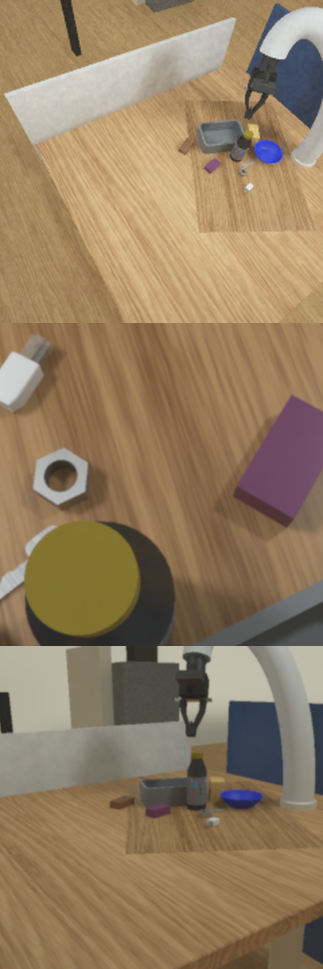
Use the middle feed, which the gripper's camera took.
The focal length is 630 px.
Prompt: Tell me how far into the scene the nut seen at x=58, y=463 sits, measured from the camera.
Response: From where the picture was taken, the nut seen at x=58, y=463 is about 31.9 cm away.

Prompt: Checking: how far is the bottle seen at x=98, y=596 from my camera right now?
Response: The estimated depth of the bottle seen at x=98, y=596 from the camera is 16.4 cm.

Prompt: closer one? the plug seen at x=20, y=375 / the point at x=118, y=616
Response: Between the plug seen at x=20, y=375 and the point at x=118, y=616, the one closer to the camera is the point at x=118, y=616.

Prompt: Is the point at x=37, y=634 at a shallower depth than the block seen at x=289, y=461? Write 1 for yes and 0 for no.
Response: 1

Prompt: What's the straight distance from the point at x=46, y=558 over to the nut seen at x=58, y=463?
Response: The point at x=46, y=558 and the nut seen at x=58, y=463 are 15.6 cm apart.

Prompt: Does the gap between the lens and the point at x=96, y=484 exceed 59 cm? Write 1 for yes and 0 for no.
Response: 0

